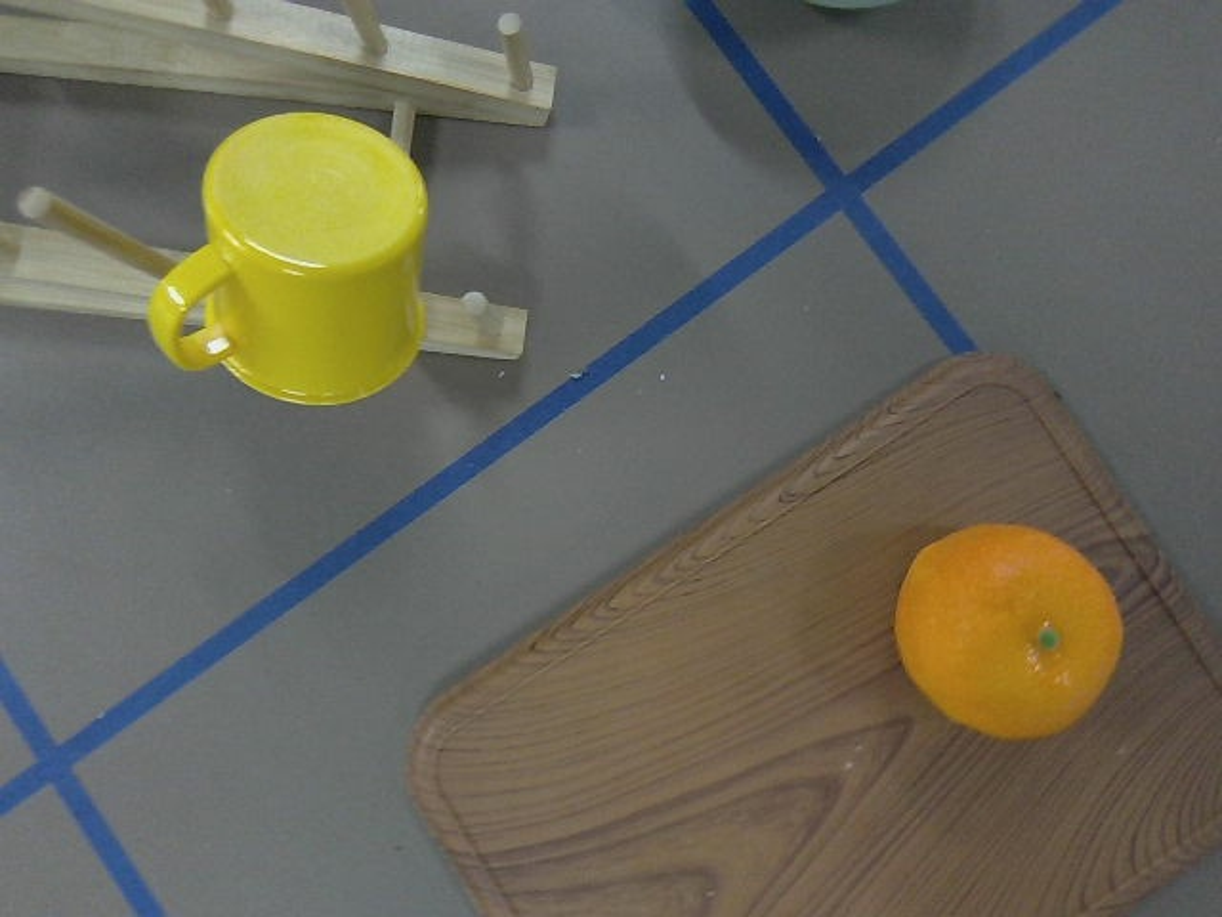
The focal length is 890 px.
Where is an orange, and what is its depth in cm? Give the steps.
Location: (1007, 619)
Edges: (960, 721), (1053, 535)
Apparent size = √((1053 - 960)² + (721 - 535)²) = 208 px
Actual size ≈ 7.2 cm
Distance from the camera = focal length · actual size / apparent size = 890 · 7.2 / 208 = 30.8 cm
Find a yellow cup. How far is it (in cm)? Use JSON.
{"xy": [316, 205], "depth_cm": 26.6}
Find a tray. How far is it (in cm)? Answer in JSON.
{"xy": [715, 744], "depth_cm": 34.7}
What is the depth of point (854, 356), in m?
0.370
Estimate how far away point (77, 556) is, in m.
0.365
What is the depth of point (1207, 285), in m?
0.372
